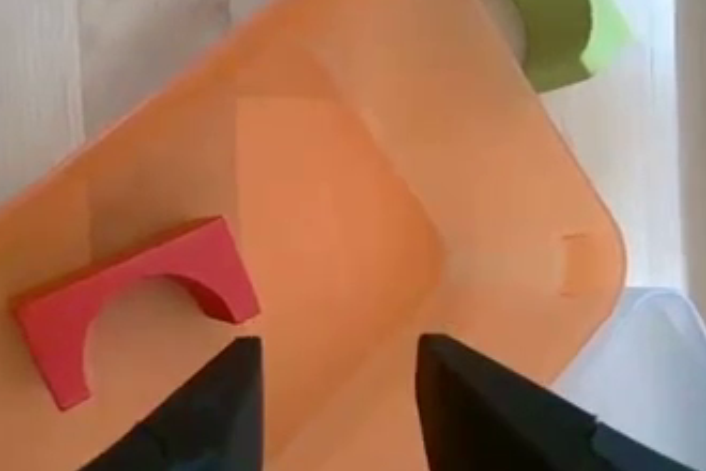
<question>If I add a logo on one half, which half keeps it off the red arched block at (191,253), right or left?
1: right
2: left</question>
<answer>1: right</answer>
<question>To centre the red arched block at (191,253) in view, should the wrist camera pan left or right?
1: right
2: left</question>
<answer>2: left</answer>
